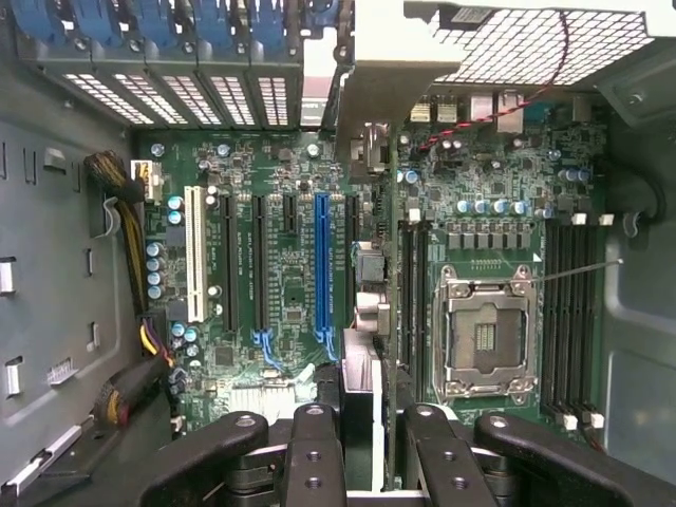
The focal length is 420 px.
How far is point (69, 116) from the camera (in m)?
0.195
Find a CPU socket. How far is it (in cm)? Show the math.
Position in the image: (482, 317)
Opposite edges: (484, 279), (484, 395)
Size in the image = 395 - 279 = 116 px
True size: about 8.3 cm
Distance from the camera = focal length * true size / size in the image = 420 * 8.3 / 116 = 30.1 cm
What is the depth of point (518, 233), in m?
0.289
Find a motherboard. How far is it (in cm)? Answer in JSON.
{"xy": [261, 227], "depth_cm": 27.2}
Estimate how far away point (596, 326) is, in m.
0.304
